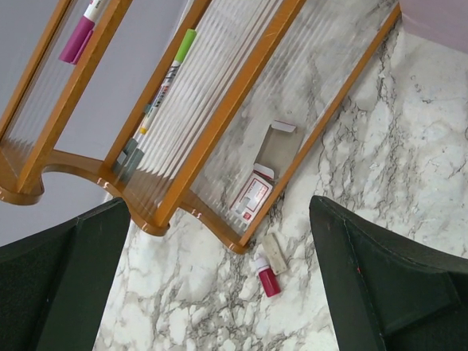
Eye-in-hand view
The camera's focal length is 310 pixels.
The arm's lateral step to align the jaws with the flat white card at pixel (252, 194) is 3.6 cm to the right.
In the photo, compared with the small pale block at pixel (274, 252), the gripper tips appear higher.
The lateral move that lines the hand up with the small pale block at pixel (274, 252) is 6.5 cm to the right.
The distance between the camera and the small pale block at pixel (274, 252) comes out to 42.7 cm.
